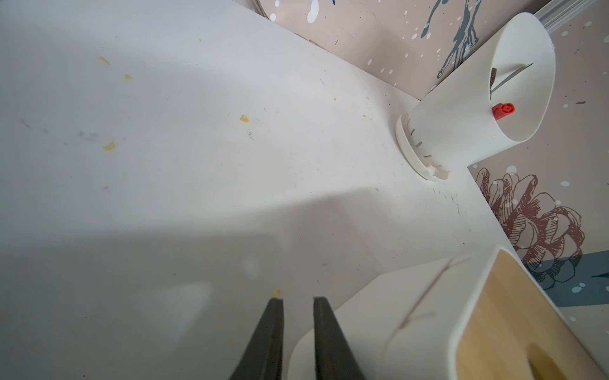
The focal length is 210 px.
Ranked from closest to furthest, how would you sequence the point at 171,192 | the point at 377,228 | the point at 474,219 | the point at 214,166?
the point at 171,192 → the point at 214,166 → the point at 377,228 → the point at 474,219

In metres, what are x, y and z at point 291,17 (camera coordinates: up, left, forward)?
(0.227, 0.013, 0.309)

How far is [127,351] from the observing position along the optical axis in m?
0.084

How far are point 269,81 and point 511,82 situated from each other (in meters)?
0.327

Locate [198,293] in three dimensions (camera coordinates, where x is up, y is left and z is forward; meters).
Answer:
(-0.050, 0.050, 0.105)

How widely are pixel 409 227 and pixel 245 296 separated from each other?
200mm

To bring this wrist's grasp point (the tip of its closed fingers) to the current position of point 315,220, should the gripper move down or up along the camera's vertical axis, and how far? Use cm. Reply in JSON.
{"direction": "up", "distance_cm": 2.5}

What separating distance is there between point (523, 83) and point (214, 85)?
386 millimetres

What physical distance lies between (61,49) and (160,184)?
0.089m

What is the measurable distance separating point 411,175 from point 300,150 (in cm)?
19.8

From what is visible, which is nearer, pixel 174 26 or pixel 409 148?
pixel 174 26

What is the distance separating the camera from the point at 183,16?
7.14 inches

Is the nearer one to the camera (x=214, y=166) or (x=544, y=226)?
(x=214, y=166)

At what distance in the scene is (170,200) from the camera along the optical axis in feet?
0.380

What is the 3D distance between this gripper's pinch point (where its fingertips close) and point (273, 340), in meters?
0.025

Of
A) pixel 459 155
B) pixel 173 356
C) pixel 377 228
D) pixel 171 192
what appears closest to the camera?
pixel 173 356

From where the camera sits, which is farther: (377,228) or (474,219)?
(474,219)

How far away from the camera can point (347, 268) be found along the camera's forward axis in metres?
0.166

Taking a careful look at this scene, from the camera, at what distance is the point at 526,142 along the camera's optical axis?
0.481 m

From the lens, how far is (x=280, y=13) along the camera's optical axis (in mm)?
299

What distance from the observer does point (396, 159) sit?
30.1 centimetres

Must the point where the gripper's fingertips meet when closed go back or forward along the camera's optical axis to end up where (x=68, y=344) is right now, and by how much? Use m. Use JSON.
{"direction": "back", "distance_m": 0.018}

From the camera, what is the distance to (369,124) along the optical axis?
0.984 ft

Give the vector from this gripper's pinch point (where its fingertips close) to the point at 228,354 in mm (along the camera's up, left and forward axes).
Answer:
(-25, 35, 6)

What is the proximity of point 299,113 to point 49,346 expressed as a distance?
20.7 cm

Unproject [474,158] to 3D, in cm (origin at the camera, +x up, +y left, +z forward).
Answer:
(3.4, -23.1, 28.4)

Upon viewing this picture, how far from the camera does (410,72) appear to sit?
50.7cm
